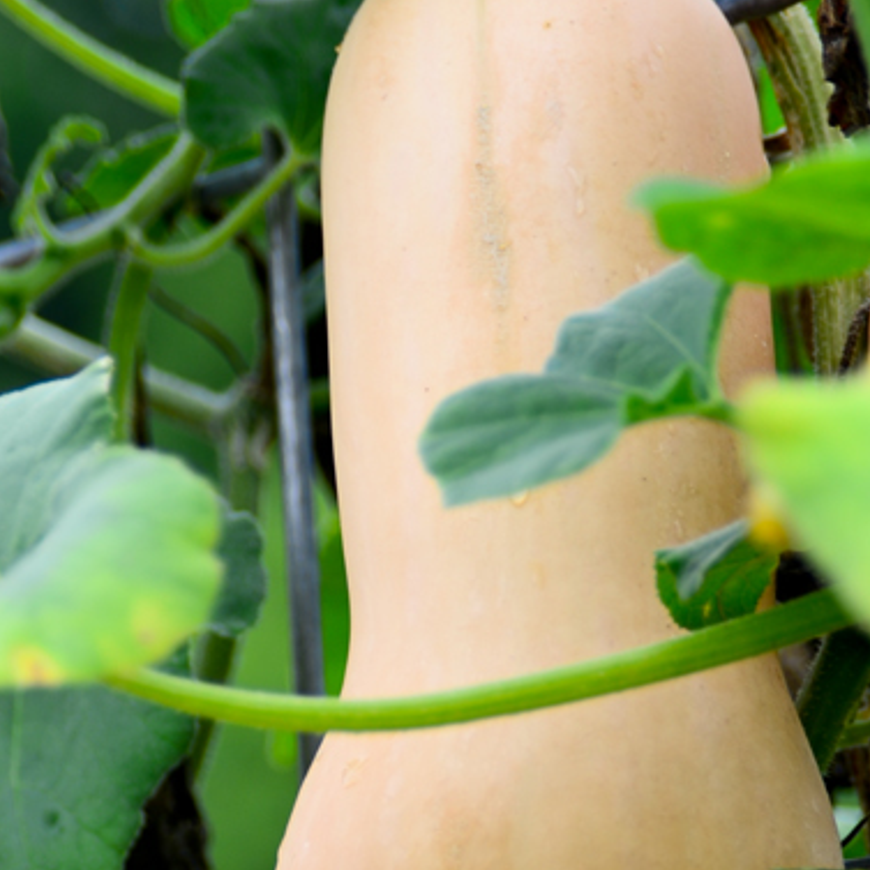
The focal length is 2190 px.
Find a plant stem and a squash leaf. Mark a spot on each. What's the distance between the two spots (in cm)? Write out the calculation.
Plant stem: at (508, 688), depth ≈ 38.9 cm
Squash leaf: at (585, 391), depth ≈ 37.5 cm
Offset in the image plane ≈ 5.3 cm
Depth offset = 38.9 - 37.5 = 1.4 cm
Distance = sqrt(offset in the image plane^2 + depth offset^2) = sqrt(5.3^2 + 1.4^2) = 5.5 cm
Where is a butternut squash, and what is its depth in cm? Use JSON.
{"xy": [610, 813], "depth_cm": 45.1}
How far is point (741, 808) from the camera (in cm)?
45.7
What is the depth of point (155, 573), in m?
0.327
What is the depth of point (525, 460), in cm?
36.7
